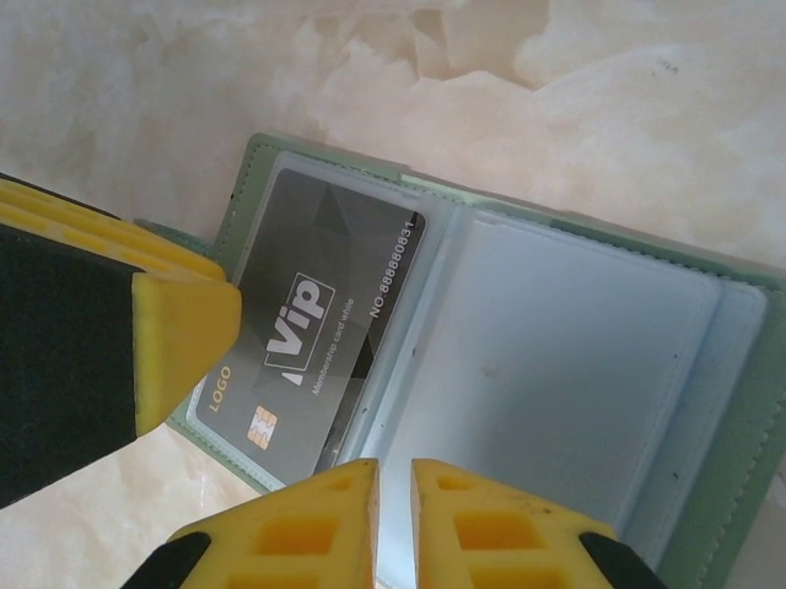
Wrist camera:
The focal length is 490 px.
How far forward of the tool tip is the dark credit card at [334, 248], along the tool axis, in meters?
about 0.062 meters
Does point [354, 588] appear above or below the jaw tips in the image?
below
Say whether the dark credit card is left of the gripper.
yes
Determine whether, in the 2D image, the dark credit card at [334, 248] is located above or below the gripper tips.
above
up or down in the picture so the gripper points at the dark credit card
up
